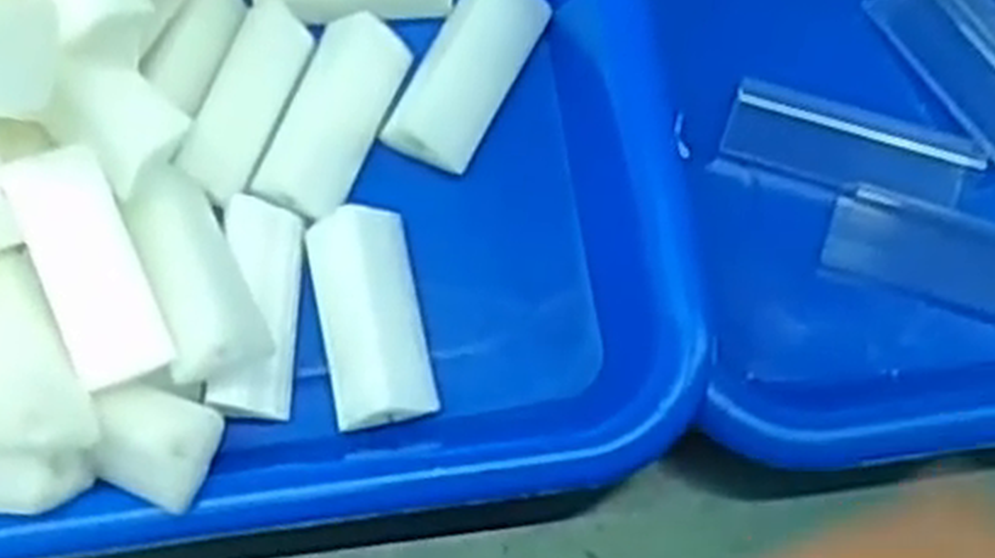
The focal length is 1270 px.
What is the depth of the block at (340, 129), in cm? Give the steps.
Edge pixels: (380, 19), (288, 208)
True span ≈ 4.7 cm
Span in the image = sqrt((380 - 288)^2 + (208 - 19)^2) = 210 px
Depth = focal length * true span / span in the image = 1270 * 4.7 / 210 = 28.4 cm
